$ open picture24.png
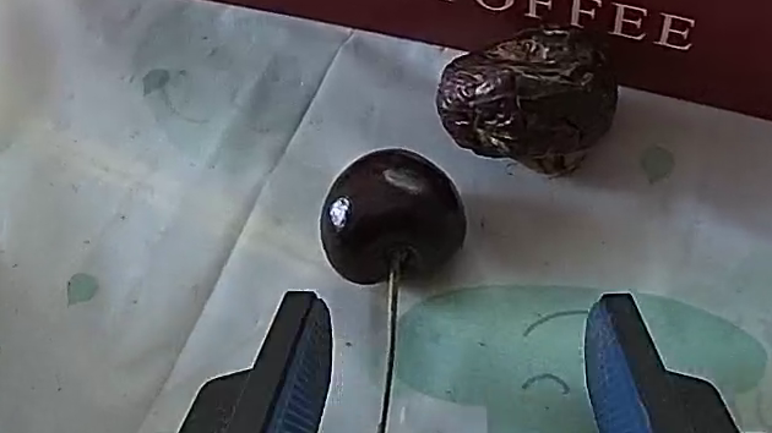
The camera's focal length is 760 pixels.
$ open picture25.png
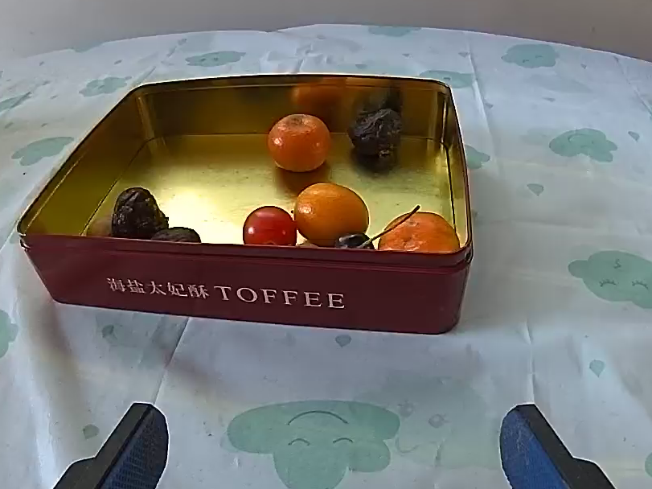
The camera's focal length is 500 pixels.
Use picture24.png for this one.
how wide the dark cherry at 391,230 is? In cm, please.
About 2.7 cm.

